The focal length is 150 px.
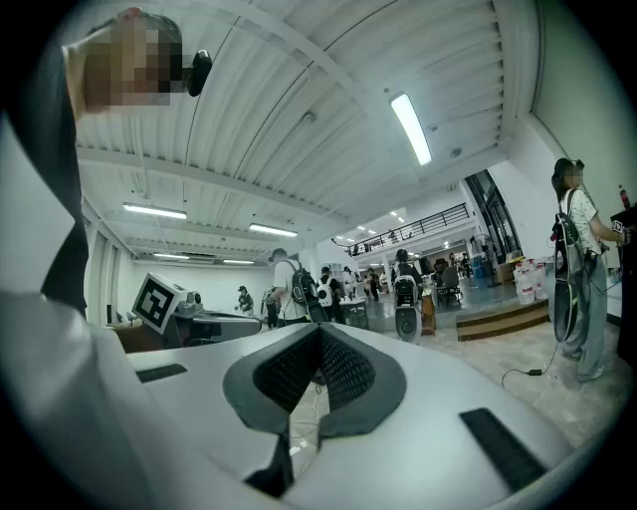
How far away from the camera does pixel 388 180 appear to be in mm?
2606

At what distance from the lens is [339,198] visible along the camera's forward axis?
303.6 cm

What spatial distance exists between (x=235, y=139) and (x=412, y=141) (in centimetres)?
209.6

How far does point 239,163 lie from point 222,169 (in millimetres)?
290

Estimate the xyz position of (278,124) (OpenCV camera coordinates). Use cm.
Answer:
(-44.7, -139.7, 136.5)

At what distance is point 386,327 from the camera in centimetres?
299.8

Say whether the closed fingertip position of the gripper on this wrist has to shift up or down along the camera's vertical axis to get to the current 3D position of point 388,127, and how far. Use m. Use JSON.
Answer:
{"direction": "up", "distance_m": 1.587}

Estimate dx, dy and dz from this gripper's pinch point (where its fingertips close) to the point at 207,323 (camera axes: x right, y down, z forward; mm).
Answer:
(-140, 46, 54)

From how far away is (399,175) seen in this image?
2463 mm

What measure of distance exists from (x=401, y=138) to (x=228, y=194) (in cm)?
291.4

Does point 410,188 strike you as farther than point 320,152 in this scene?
Yes

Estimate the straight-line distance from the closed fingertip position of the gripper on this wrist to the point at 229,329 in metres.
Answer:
0.138

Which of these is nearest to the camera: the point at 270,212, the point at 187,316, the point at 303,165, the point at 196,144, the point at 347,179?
the point at 187,316

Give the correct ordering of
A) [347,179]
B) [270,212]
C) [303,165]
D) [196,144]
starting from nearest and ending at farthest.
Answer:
[196,144]
[303,165]
[347,179]
[270,212]

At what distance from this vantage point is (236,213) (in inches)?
117.57

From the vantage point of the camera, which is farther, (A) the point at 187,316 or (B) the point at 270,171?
(B) the point at 270,171

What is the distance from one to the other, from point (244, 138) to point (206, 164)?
0.712 m

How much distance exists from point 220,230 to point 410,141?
423.0cm

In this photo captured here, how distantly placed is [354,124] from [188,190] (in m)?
2.746

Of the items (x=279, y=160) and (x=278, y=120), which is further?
(x=279, y=160)

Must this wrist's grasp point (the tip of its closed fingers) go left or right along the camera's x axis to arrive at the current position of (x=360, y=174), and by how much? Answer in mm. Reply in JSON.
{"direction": "right", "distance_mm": 742}

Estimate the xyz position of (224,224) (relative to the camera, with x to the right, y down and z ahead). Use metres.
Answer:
(-2.313, -0.597, 3.332)

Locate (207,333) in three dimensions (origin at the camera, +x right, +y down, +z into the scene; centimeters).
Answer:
(-14.6, 11.2, 15.6)

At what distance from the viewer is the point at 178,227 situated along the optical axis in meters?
2.735

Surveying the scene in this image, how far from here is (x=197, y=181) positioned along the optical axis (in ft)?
5.496

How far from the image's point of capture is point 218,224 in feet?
10.803

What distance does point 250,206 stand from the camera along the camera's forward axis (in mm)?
2852
